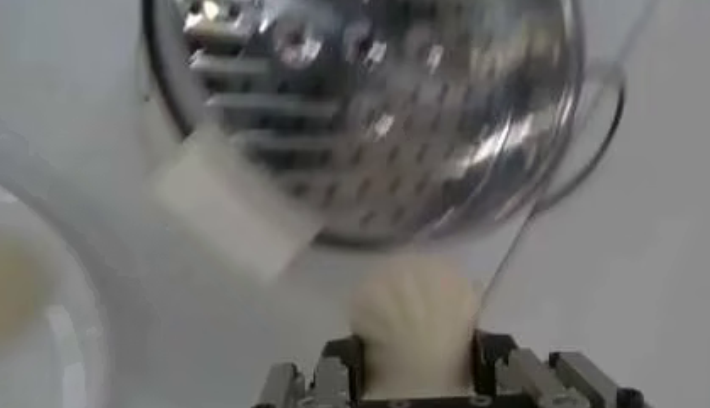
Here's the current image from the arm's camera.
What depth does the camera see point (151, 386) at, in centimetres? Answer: Estimated at 45.5 centimetres.
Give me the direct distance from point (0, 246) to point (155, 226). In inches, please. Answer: The distance is about 4.2 inches.
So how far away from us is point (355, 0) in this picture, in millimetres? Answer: Somewhere near 400 millimetres.
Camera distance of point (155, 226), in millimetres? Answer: It's 471 millimetres away.
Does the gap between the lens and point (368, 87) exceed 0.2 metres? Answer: yes
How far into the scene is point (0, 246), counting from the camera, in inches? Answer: 16.2 inches.
